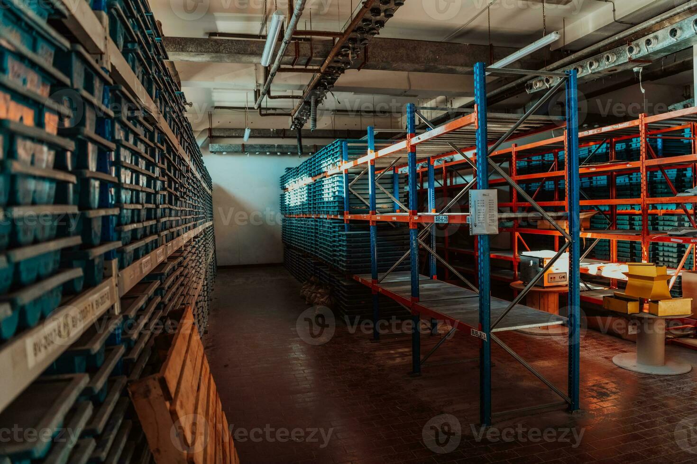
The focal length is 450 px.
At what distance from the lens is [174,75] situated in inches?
344

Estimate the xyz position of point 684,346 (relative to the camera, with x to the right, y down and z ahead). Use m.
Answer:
(4.79, 1.63, 6.42)

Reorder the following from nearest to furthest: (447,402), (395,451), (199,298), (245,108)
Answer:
(395,451)
(447,402)
(199,298)
(245,108)

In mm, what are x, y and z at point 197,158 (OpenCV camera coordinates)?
(-2666, -1298, 7984)

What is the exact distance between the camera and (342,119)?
16969 mm

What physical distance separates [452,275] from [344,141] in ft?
18.4

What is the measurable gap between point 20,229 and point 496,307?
494cm

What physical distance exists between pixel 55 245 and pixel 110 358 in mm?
643

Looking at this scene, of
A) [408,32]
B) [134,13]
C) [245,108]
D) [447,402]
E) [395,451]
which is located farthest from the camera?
[245,108]

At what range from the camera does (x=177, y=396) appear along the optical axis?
1936 millimetres

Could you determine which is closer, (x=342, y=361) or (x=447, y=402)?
(x=447, y=402)

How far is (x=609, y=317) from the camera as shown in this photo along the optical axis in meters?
7.42

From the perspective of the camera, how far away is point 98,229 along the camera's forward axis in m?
1.75

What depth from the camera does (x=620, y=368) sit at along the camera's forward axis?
5734mm

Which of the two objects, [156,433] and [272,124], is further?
[272,124]

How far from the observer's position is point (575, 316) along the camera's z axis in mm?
4531

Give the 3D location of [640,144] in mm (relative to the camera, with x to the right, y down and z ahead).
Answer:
(4402, -1318, 6789)

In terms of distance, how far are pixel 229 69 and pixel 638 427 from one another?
9.73 m

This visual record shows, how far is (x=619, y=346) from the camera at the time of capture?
6.59 m

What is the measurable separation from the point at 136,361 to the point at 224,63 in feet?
29.8

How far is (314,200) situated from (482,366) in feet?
25.9

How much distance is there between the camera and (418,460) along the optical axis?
381cm

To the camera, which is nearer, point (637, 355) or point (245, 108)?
point (637, 355)
